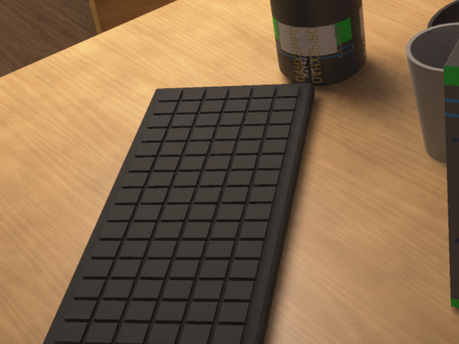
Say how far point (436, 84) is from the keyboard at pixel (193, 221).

Approx. 0.184 m.

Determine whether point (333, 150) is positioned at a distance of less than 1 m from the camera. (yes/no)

Yes.

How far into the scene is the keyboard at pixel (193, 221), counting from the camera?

Approx. 0.671 m.

